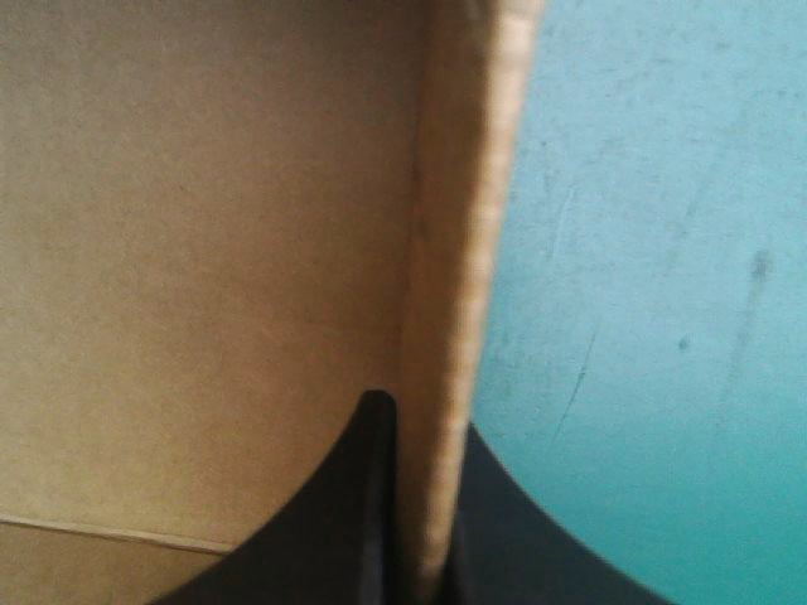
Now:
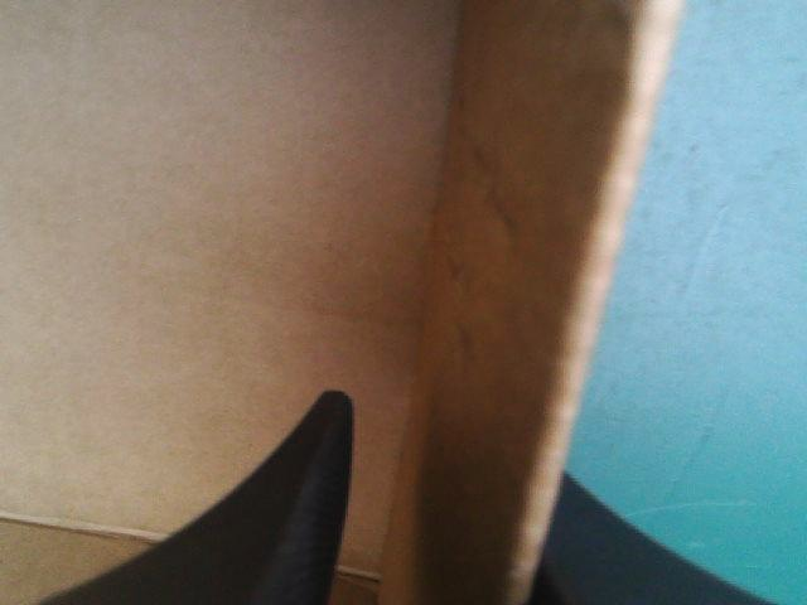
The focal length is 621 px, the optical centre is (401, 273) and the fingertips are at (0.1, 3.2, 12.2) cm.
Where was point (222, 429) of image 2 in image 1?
[221, 436]
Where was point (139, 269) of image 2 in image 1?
[139, 287]
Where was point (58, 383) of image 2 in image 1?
[69, 397]
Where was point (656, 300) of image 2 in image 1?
[530, 265]
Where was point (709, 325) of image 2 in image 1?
[572, 282]
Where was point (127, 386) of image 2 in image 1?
[132, 397]
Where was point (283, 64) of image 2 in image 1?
[265, 87]
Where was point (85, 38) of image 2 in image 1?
[79, 71]
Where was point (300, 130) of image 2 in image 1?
[284, 149]
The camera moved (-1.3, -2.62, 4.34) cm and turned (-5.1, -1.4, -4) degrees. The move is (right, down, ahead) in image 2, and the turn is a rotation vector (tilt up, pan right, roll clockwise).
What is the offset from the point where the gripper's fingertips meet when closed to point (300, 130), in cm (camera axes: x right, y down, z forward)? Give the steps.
In image 1: (284, 149)
Lens distortion: small
With the camera's turn undone = (284, 149) rotated by (5.1, 1.4, 4) degrees = (308, 83)
Shift in y = 83 - 130 = -47 px
Pixels from centre = 83 - 273 = -190 px
Depth = (focal length × move down - pixels from centre × move ahead) / shift = (621 × (-2.62) - (-190) × 4.34) / (-47) = (-1627.02 - (-824.6)) / (-47) = -802.42 / (-47) = 17.1 cm
Right of the camera = (x - centre x) × depth / focal length = (300 - 401) × 17.1 / 621 = -2.8 cm
Down from the camera = (y - centre y) × depth / focal length = (130 - 273) × 17.1 / 621 = -3.9 cm
Offset = (right, down, depth) - fingertips = (-2.8, -3.9, 17.1) - (0.1, 3.2, 12.2) = (-2.9, -7.1, 4.9) cm
Between the fingers? no
